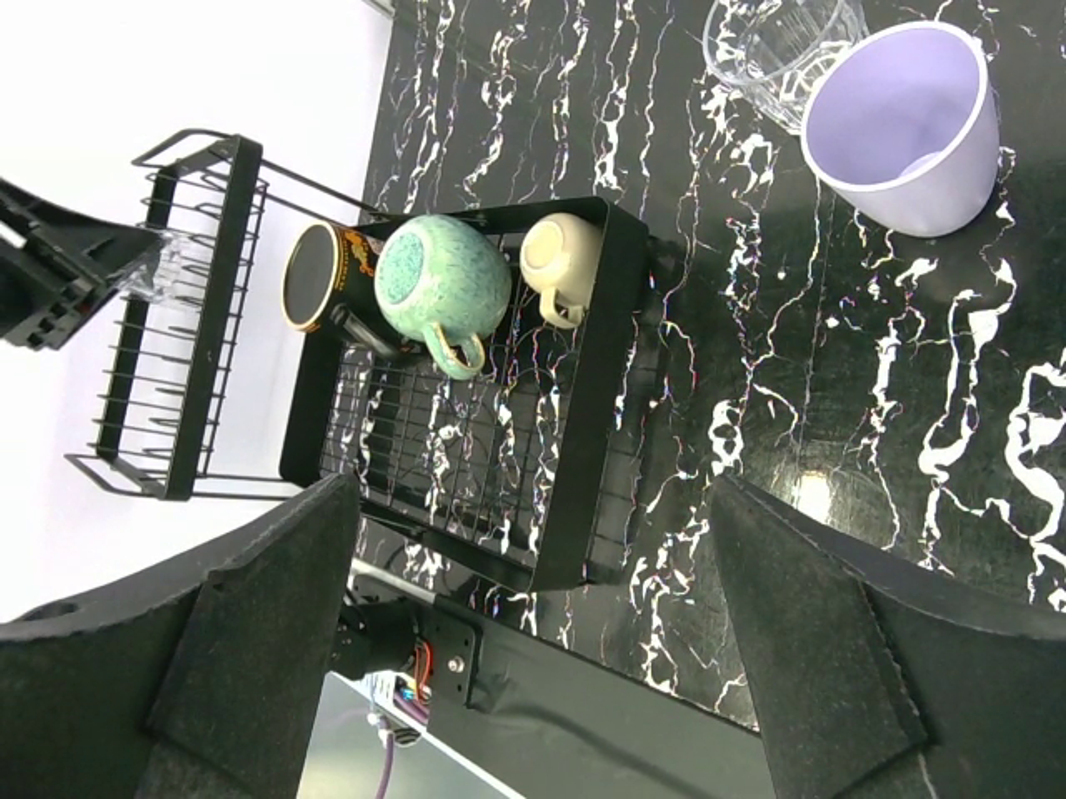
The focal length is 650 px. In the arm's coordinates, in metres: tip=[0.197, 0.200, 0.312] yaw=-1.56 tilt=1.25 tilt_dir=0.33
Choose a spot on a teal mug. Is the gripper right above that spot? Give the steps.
Teal mug: pixel (442, 282)
Where the gripper would land: (911, 535)
Gap right in the picture ≈ -0.277 m
Gap up in the picture ≈ 0.205 m
Picture right, in the arm's axes = (cos(yaw), sin(yaw)) = (cos(-1.56), sin(-1.56)) = (0.011, -1.000)
Picture up, in the arm's axes = (-sin(yaw), cos(yaw)) = (1.000, 0.011)
Move = gap right × picture right + gap up × picture up = -0.277 × (0.011, -1.000) + 0.205 × (1.000, 0.011) = (0.202, 0.279) m
New position = tip + move = (0.197, 0.200) + (0.202, 0.279) = (0.399, 0.479) m
Distance to move = √(0.202² + 0.279²) = 0.344 m
Lined up (within 0.02 m)? 0.344 ≥ 0.02, so no
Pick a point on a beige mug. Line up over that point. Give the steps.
Beige mug: pixel (560, 245)
Where the gripper would land: (911, 535)
Gap right in the picture ≈ -0.174 m
Gap up in the picture ≈ 0.207 m
Picture right, in the arm's axes = (cos(yaw), sin(yaw)) = (cos(-1.56), sin(-1.56)) = (0.011, -1.000)
Picture up, in the arm's axes = (-sin(yaw), cos(yaw)) = (1.000, 0.011)
Move = gap right × picture right + gap up × picture up = -0.174 × (0.011, -1.000) + 0.207 × (1.000, 0.011) = (0.205, 0.176) m
New position = tip + move = (0.197, 0.200) + (0.205, 0.176) = (0.402, 0.376) m
Distance to move = √(0.205² + 0.176²) = 0.270 m
Lined up already (within 0.02 m)? 0.270 ≥ 0.02, so no
